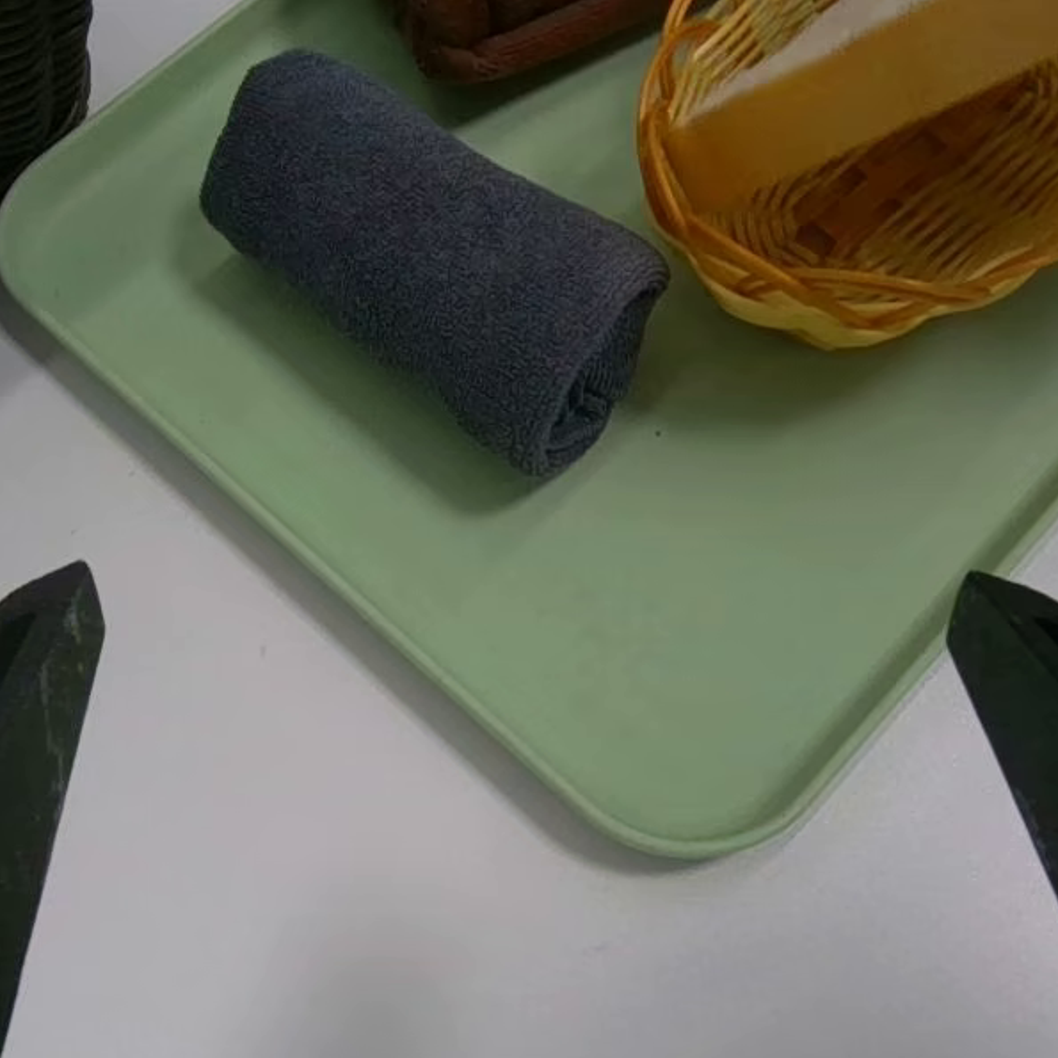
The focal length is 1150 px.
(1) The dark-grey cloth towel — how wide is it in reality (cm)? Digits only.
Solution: 5.2
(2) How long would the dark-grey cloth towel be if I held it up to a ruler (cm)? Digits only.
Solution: 11.7
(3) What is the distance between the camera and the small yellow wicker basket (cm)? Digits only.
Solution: 29.3
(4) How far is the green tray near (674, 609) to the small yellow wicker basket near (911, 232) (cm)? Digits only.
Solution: 11.8
